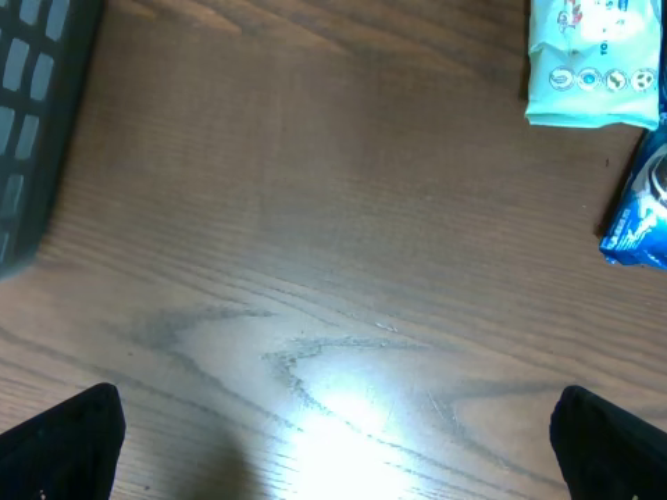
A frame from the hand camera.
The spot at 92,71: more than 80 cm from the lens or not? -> No.
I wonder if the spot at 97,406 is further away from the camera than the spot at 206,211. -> No.
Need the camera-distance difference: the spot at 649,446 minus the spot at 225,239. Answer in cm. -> -24 cm.
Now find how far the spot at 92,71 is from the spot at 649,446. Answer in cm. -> 36 cm.
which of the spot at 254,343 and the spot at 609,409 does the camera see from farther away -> The spot at 254,343.
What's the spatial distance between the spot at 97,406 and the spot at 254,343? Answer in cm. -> 22 cm.
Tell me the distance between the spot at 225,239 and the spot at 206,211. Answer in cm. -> 2 cm.
